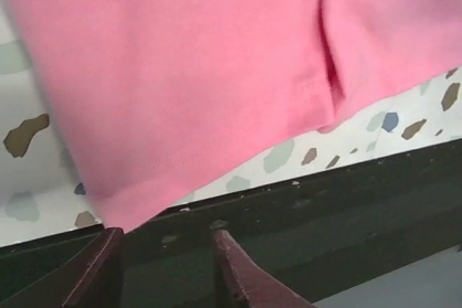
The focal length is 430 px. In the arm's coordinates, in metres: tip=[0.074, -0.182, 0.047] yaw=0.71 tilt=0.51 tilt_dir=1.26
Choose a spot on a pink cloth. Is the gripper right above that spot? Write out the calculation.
Pink cloth: at (199, 30)
Spot straight below the gripper: (133, 185)
Error right in the picture ≈ 0.029 m
Error up in the picture ≈ 0.058 m
Picture right, in the arm's axes = (cos(yaw), sin(yaw)) = (cos(0.71), sin(0.71)) = (0.758, 0.652)
Picture up, in the arm's axes = (-sin(yaw), cos(yaw)) = (-0.652, 0.758)
Move = error right * picture right + error up * picture up = 0.029 * (0.758, 0.652) + 0.058 * (-0.652, 0.758) = (-0.016, 0.063) m
Goal = tip + move = (0.074, -0.182) + (-0.016, 0.063) = (0.058, -0.119) m
Distance to move = sqrt((-0.016)^2 + 0.063^2) = 0.065 m
Lined up (within 0.02 m)? 0.065 >= 0.02, so no
